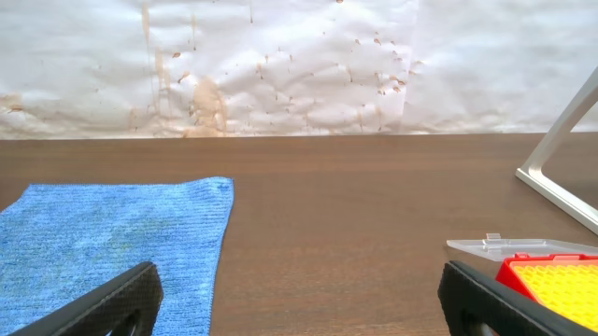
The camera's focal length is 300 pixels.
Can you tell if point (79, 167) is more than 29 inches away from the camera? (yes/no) No
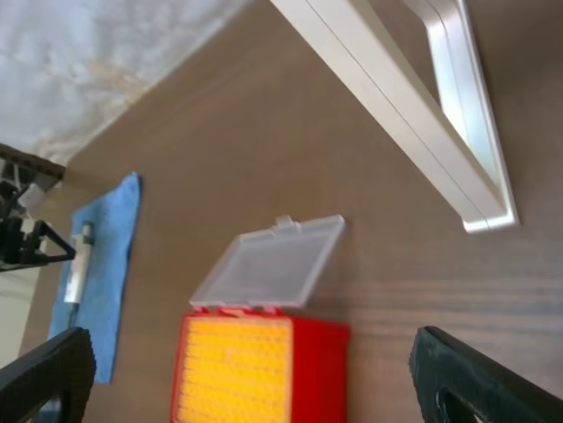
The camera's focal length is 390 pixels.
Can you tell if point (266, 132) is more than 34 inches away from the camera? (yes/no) No
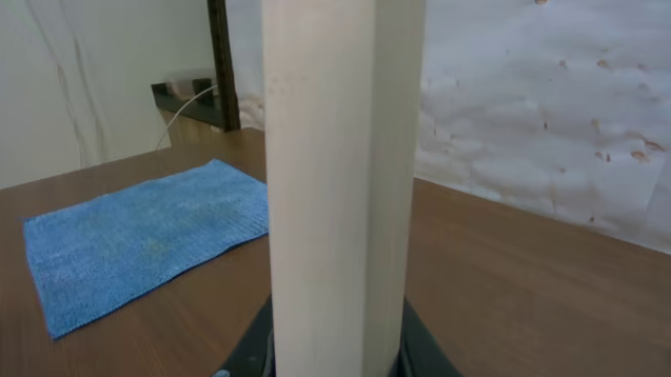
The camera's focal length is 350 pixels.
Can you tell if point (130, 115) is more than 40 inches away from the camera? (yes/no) Yes
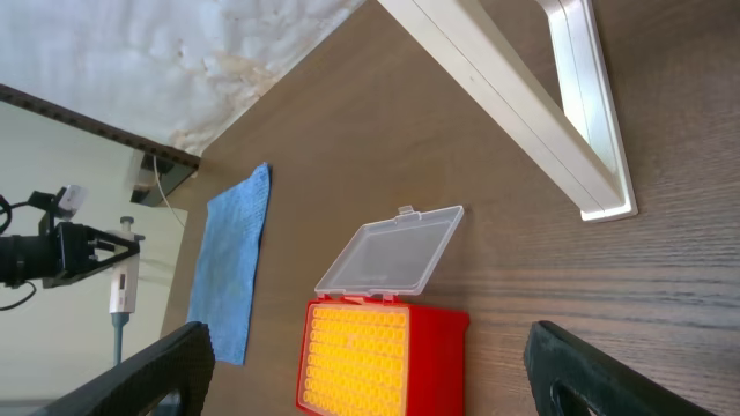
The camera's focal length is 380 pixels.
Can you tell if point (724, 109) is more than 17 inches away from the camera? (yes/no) No
